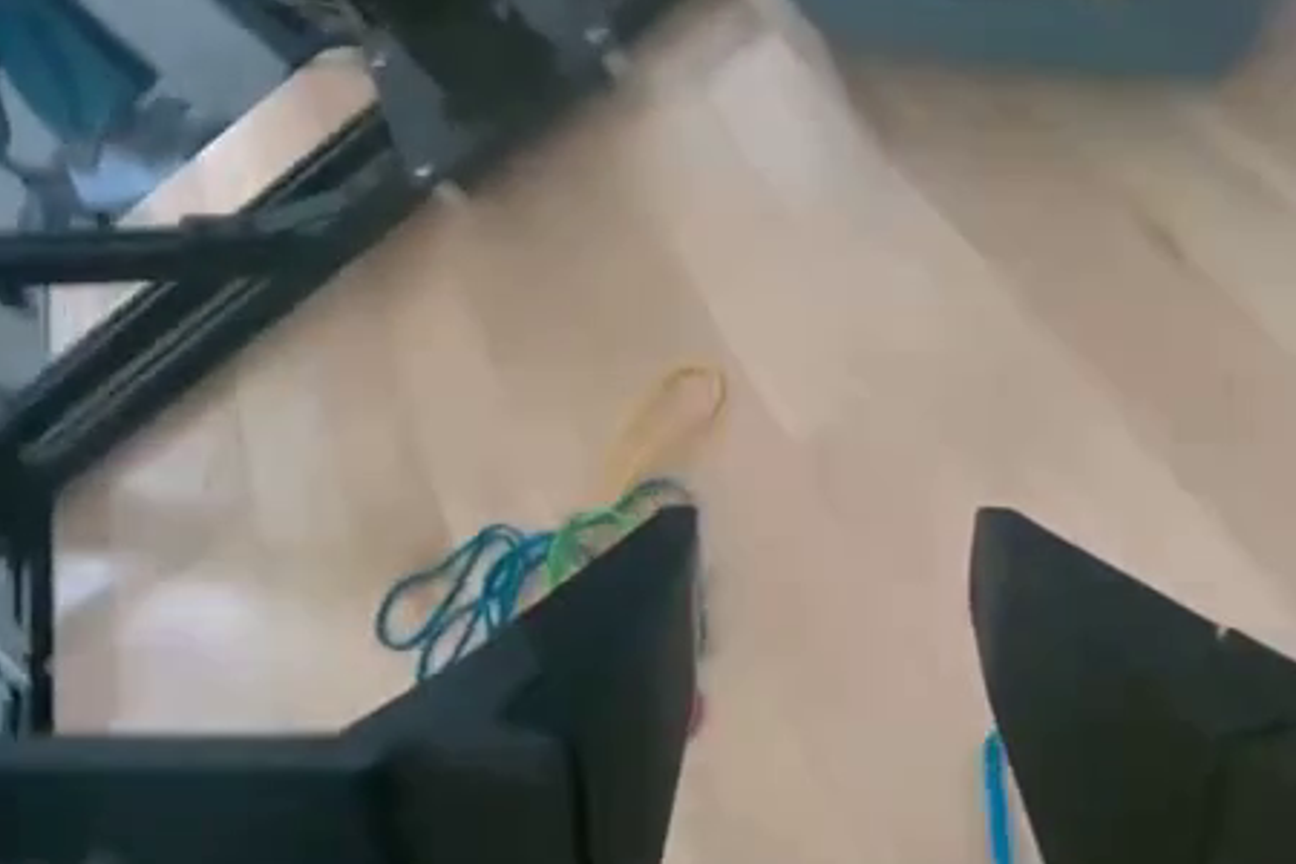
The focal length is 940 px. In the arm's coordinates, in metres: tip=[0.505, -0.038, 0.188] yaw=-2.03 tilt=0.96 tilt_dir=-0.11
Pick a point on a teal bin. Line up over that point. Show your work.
Teal bin: at (1173, 24)
Going straight down, the gripper lands at: (1088, 778)
Error right in the image ≈ 0.070 m
Error up in the image ≈ 0.215 m
Image right, in the arm's axes = (cos(yaw), sin(yaw)) = (cos(-2.03), sin(-2.03)) = (-0.443, -0.896)
Image up, in the arm's axes = (-sin(yaw), cos(yaw)) = (0.896, -0.443)
Move = error right * image right + error up * image up = 0.070 * (-0.443, -0.896) + 0.215 * (0.896, -0.443) = (0.162, -0.158) m
New position = tip + move = (0.505, -0.038) + (0.162, -0.158) = (0.667, -0.196) m
Length of the move = sqrt(0.162^2 + (-0.158)^2) = 0.226 m
Lined up to begin with (within 0.02 m)? 0.226 >= 0.02, so no
